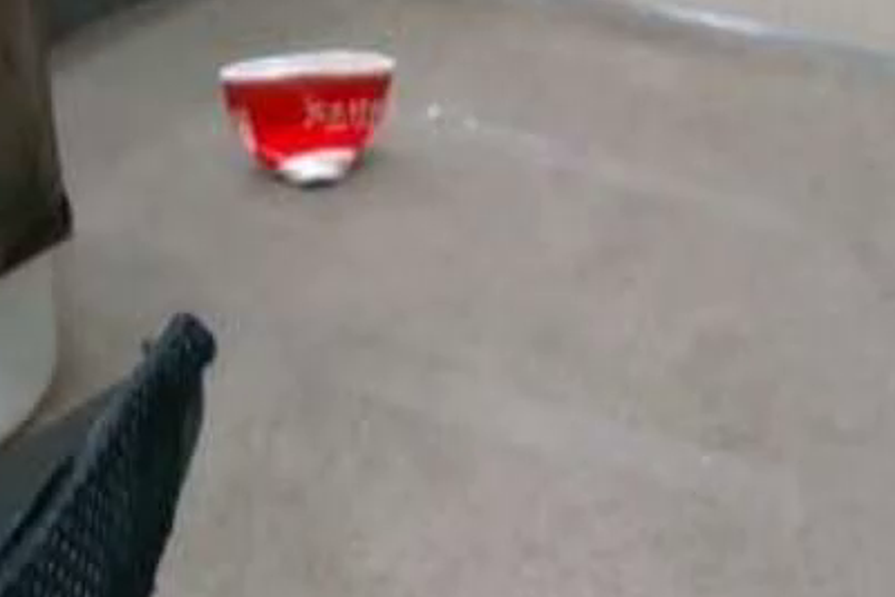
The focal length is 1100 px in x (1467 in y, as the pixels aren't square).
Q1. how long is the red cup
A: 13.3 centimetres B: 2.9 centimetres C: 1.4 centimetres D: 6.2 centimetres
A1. A

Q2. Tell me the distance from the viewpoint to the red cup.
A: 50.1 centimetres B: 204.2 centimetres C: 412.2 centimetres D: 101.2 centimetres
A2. D

